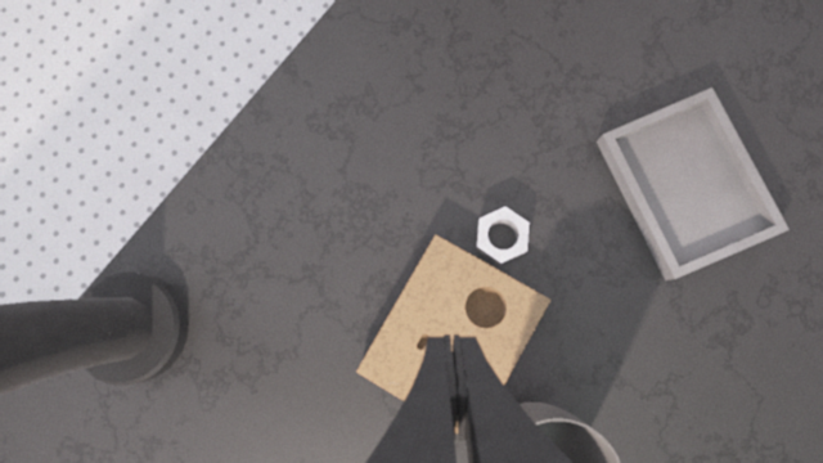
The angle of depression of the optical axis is 81 deg.
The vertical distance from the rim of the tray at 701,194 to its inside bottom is 0.013 meters.
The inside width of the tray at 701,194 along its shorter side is 0.081 meters.
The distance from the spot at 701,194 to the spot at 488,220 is 0.173 meters.
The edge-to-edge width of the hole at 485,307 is 0.032 meters.
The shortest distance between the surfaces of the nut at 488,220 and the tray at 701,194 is 0.084 meters.
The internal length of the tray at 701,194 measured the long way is 0.111 meters.
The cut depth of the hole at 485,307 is 0.022 meters.
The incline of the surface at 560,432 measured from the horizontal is 0 deg.
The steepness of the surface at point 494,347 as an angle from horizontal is 0 deg.
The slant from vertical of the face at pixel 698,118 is 89 deg.
